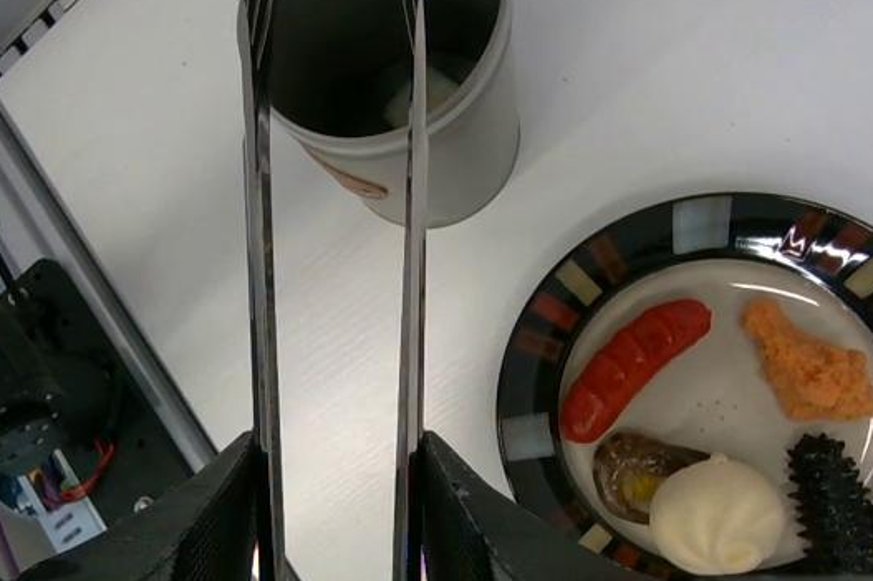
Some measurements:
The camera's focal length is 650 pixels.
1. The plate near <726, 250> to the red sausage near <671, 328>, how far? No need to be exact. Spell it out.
Five centimetres.
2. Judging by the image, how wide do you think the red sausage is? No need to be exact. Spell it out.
Three centimetres.
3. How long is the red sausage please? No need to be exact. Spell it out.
Nine centimetres.
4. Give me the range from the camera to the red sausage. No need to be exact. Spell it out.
Thirty-two centimetres.
